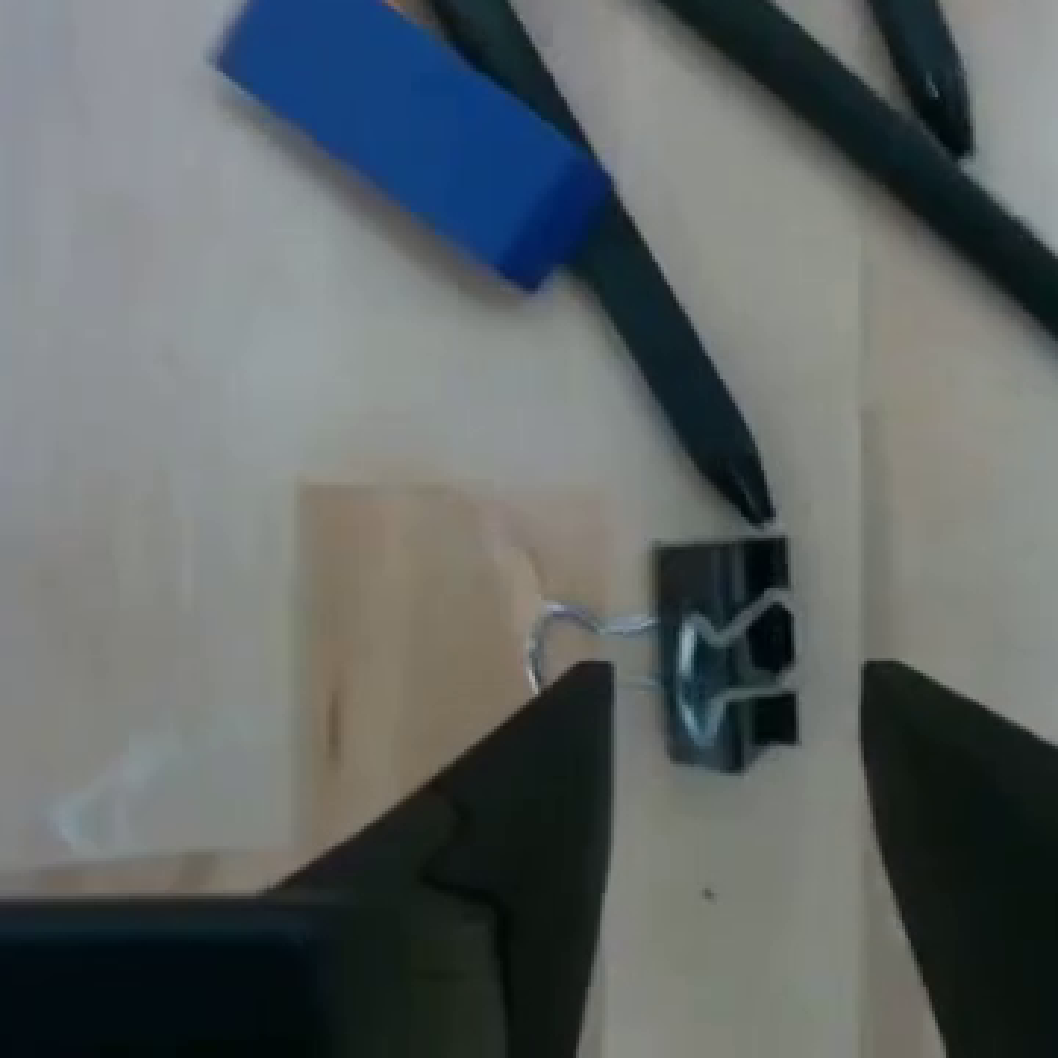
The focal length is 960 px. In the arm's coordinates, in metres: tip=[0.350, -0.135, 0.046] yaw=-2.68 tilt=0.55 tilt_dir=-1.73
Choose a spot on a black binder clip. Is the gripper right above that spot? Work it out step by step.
Black binder clip: pixel (724, 650)
Going straight down, the gripper lands at: (632, 682)
Offset right in the picture ≈ 0.010 m
Offset up in the picture ≈ 0.005 m
Picture right, in the arm's axes = (cos(yaw), sin(yaw)) = (cos(-2.68), sin(-2.68)) = (-0.895, -0.445)
Picture up, in the arm's axes = (-sin(yaw), cos(yaw)) = (0.445, -0.895)
Move = offset right * picture right + offset up * picture up = 0.010 * (-0.895, -0.445) + 0.005 * (0.445, -0.895) = (-0.007, -0.009) m
New position = tip + move = (0.350, -0.135) + (-0.007, -0.009) = (0.343, -0.144) m
Length of the move = sqrt((-0.007)^2 + (-0.009)^2) = 0.011 m
Lined up (within 0.02 m)? 0.011 < 0.02, so yes
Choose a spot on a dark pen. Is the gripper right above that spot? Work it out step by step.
Dark pen: pixel (618, 283)
Going straight down, the gripper lands at: (632, 682)
Offset right in the picture ≈ -0.006 m
Offset up in the picture ≈ 0.060 m
Picture right, in the arm's axes = (cos(yaw), sin(yaw)) = (cos(-2.68), sin(-2.68)) = (-0.895, -0.445)
Picture up, in the arm's axes = (-sin(yaw), cos(yaw)) = (0.445, -0.895)
Move = offset right * picture right + offset up * picture up = -0.006 * (-0.895, -0.445) + 0.060 * (0.445, -0.895) = (0.032, -0.051) m
New position = tip + move = (0.350, -0.135) + (0.032, -0.051) = (0.382, -0.186) m
Length of the move = sqrt(0.032^2 + (-0.051)^2) = 0.060 m
Lined up (within 0.02 m)? 0.060 >= 0.02, so no
